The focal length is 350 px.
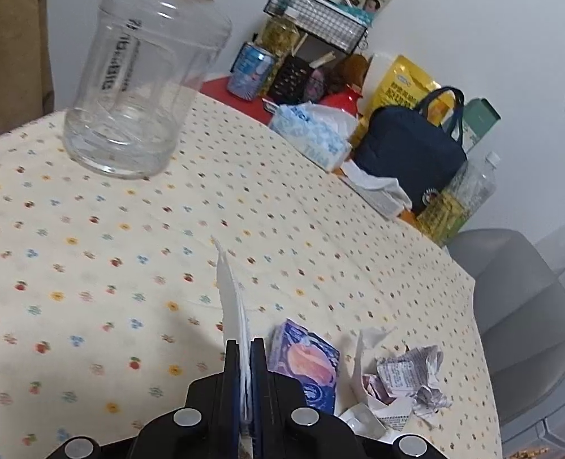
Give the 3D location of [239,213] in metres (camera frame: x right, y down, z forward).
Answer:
(-0.045, -0.017, 0.362)

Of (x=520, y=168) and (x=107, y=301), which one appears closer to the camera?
(x=107, y=301)

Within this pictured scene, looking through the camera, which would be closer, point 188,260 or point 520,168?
point 188,260

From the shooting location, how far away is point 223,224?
331 mm

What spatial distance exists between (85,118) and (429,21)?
0.98 metres

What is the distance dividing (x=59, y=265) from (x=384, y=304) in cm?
33.5

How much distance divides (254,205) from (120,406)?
0.27m

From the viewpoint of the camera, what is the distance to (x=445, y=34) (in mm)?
837

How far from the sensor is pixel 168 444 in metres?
0.06

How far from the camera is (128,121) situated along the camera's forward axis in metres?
0.28

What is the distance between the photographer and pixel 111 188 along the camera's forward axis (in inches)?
11.15

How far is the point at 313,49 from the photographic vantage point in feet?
2.68

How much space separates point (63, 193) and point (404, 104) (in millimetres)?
793

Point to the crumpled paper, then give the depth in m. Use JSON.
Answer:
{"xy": [406, 381], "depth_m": 0.251}

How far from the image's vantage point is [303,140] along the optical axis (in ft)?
1.92

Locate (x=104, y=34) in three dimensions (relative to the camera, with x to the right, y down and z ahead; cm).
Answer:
(-13.8, -16.5, 22.5)

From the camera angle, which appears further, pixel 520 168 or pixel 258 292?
pixel 520 168

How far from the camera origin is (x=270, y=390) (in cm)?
8.5

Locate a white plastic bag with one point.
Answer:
(232, 295)

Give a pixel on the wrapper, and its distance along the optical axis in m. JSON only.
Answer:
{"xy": [303, 367], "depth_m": 0.228}
